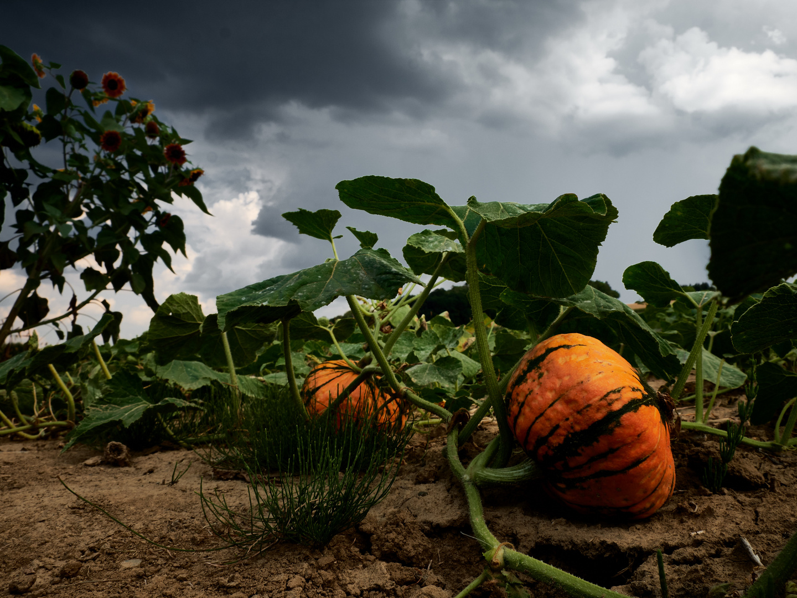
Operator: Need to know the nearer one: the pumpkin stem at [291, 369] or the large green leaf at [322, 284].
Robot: The large green leaf
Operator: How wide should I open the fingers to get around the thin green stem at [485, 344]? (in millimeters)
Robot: 13 mm
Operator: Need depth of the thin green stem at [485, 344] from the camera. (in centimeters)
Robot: 66.0 cm
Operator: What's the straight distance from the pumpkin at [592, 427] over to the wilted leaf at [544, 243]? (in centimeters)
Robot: 20.0 cm
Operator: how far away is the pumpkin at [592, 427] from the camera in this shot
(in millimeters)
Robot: 606 mm
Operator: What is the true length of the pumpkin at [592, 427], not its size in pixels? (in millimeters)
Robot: 204 mm
